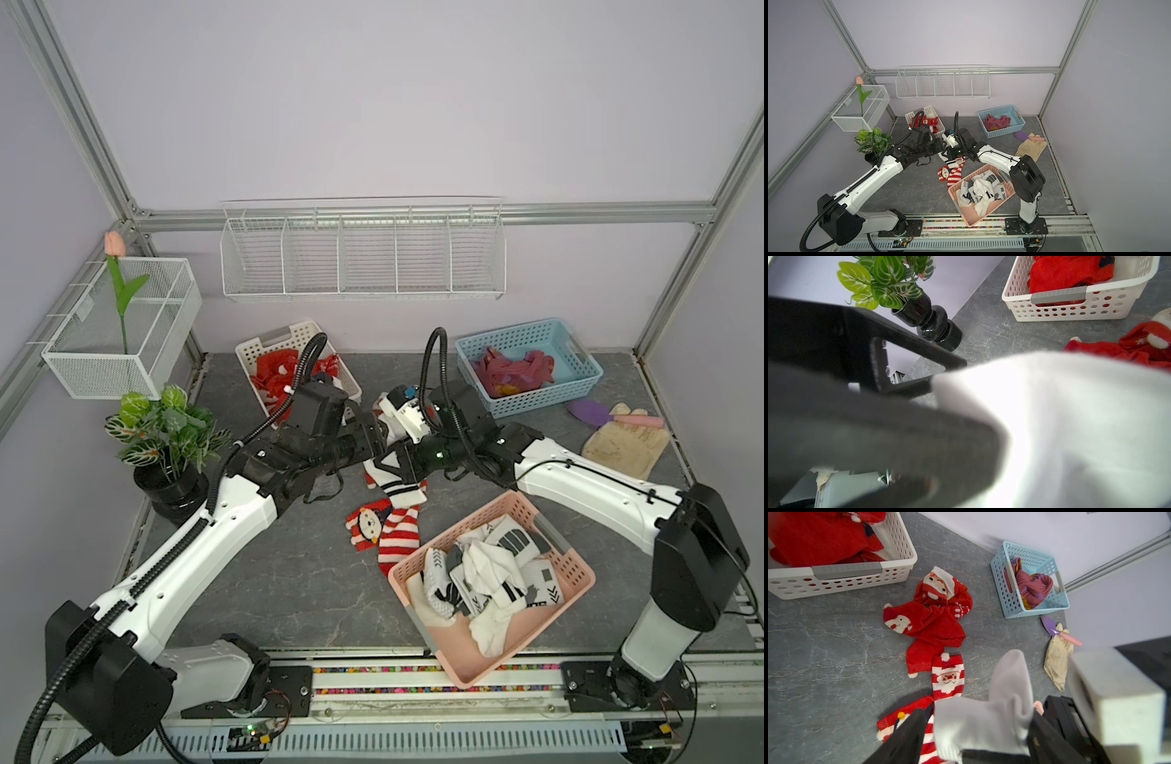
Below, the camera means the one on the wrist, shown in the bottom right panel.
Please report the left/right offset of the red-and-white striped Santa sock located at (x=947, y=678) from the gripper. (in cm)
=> 5.1 centimeters left.
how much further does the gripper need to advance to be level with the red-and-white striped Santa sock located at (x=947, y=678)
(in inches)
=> ~7.0 inches.
